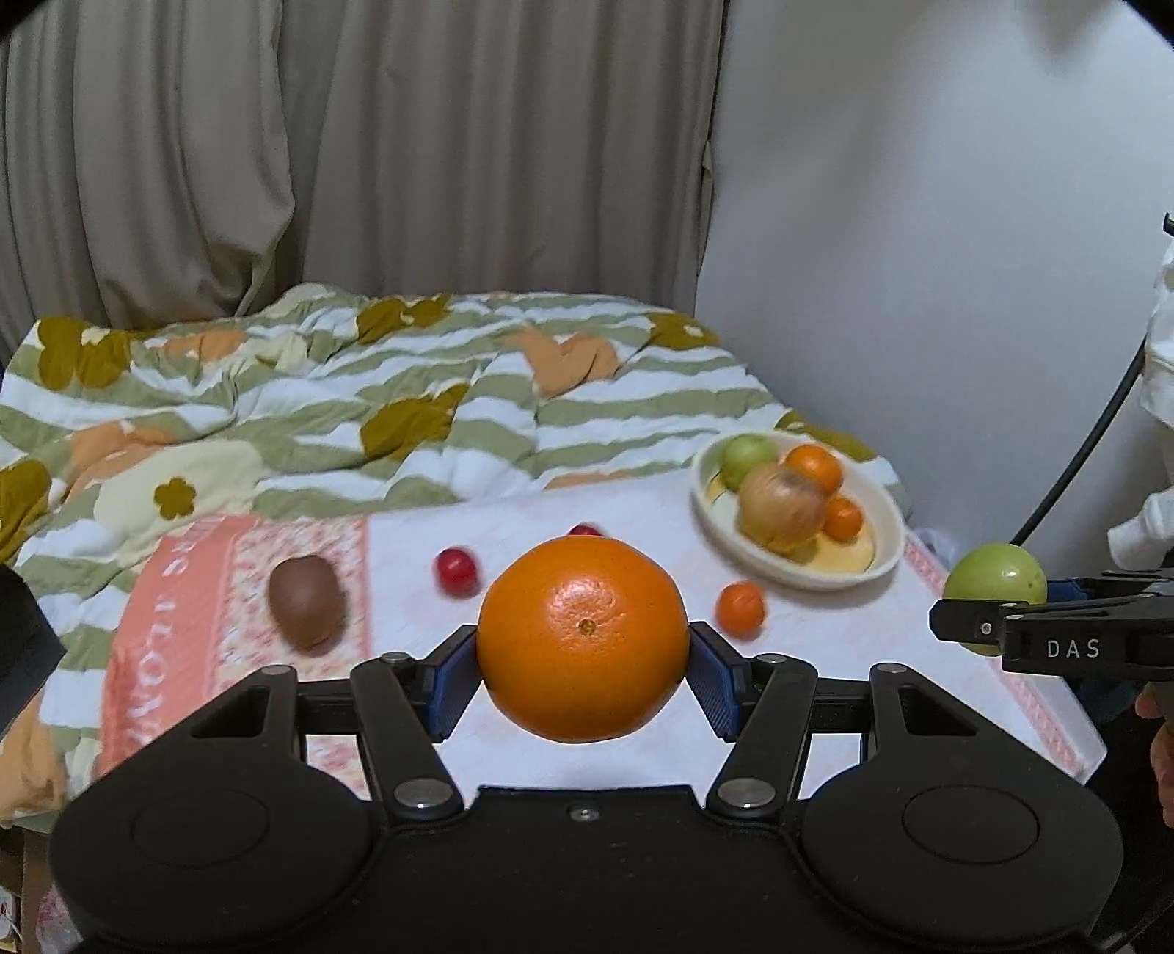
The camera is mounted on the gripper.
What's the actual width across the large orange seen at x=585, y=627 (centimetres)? 5.2 centimetres.
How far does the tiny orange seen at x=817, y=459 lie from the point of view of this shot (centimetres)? 46.7 centimetres.
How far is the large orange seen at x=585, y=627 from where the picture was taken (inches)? 4.8 inches.
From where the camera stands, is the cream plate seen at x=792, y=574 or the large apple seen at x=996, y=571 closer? The large apple.
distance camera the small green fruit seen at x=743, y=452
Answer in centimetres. 45.9 centimetres.
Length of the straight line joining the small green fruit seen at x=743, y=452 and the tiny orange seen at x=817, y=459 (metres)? 0.074 metres.
